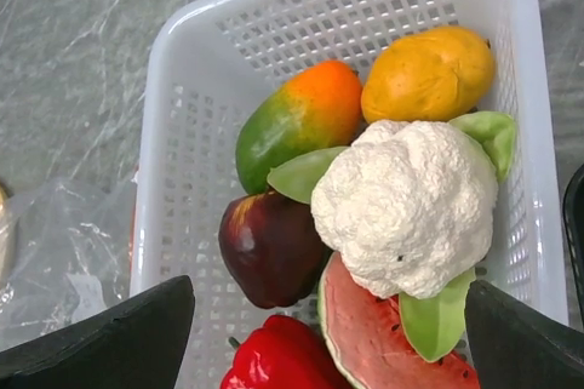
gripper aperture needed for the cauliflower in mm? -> 103
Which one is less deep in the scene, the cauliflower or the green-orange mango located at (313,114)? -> cauliflower
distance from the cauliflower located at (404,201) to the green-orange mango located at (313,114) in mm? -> 113
